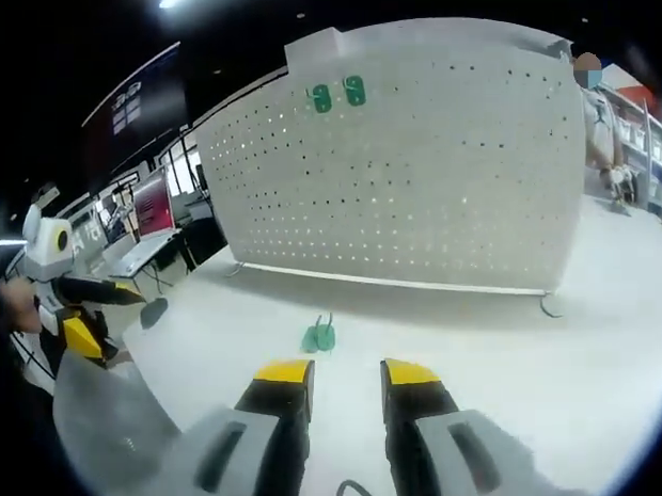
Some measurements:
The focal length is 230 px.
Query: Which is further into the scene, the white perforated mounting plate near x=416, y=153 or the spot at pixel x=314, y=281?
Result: I think the spot at pixel x=314, y=281.
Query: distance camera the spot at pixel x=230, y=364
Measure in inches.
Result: The depth is 11.2 in.
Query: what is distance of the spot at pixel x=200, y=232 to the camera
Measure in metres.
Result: 2.438 m from the camera.
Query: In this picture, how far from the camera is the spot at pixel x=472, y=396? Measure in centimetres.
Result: It's about 17.0 cm away.
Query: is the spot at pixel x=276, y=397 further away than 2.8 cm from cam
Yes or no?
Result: Yes.
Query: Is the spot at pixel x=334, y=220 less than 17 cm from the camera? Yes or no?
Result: No.
